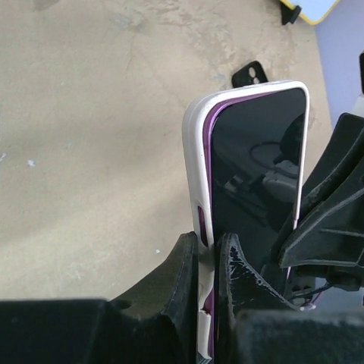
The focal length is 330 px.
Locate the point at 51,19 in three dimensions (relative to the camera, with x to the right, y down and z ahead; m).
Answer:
(-0.119, -0.152, 0.323)

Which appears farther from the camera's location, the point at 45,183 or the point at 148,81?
the point at 148,81

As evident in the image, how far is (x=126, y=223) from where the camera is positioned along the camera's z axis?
364 mm

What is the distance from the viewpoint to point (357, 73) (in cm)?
65.4

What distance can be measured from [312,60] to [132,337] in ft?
2.378

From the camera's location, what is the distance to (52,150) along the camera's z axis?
31.9 cm

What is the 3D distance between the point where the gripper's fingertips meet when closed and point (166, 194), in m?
0.255

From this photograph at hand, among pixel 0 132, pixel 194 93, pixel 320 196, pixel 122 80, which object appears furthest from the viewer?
pixel 194 93

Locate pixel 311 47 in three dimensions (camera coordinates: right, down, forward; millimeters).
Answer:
(271, -281, 653)

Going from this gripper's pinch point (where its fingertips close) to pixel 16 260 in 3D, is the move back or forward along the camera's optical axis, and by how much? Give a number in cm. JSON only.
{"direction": "forward", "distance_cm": 14.9}

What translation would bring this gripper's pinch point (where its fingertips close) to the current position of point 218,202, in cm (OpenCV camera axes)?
(0.2, -1.8, -1.0)

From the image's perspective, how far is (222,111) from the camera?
121 millimetres

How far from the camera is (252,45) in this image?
0.522m

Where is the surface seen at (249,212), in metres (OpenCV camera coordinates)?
(0.034, 0.015, 0.157)

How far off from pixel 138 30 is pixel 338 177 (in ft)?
0.943

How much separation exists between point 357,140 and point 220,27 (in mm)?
331

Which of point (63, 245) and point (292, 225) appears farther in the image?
point (63, 245)

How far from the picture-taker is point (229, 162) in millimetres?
134

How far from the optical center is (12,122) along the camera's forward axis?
0.299m

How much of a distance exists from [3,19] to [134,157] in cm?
16.5

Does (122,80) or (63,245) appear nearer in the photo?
(63,245)

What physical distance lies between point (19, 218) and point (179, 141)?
0.197 m

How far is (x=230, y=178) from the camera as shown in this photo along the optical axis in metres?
0.138

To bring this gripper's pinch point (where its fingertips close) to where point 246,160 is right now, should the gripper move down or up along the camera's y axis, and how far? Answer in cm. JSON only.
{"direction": "up", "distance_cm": 3.6}

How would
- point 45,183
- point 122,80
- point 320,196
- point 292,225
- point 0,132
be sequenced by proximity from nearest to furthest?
point 292,225 < point 320,196 < point 0,132 < point 45,183 < point 122,80

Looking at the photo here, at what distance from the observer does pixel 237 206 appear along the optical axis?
0.485ft

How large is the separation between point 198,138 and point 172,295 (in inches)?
2.27
